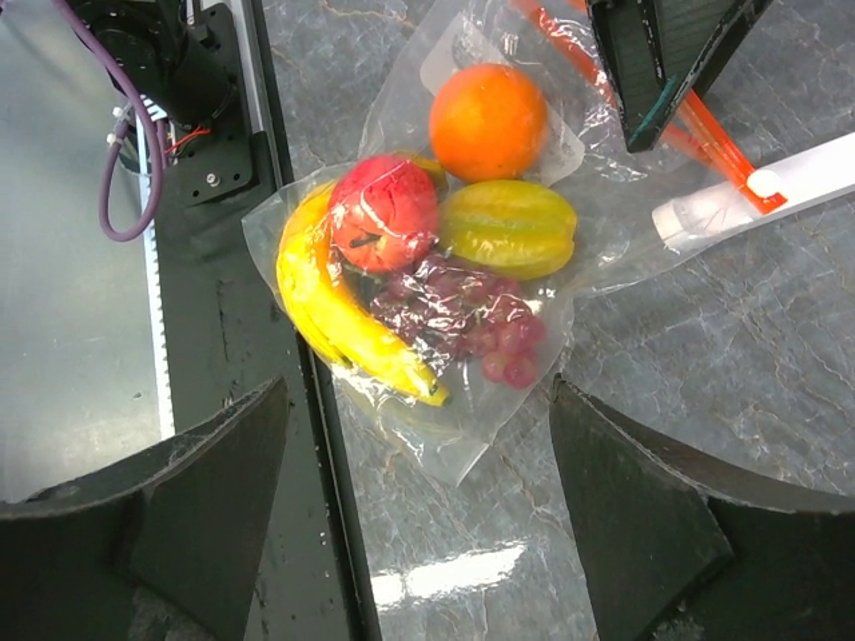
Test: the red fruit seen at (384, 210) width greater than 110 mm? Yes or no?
no
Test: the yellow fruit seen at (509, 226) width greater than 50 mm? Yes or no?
yes
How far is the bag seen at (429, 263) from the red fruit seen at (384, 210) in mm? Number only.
40
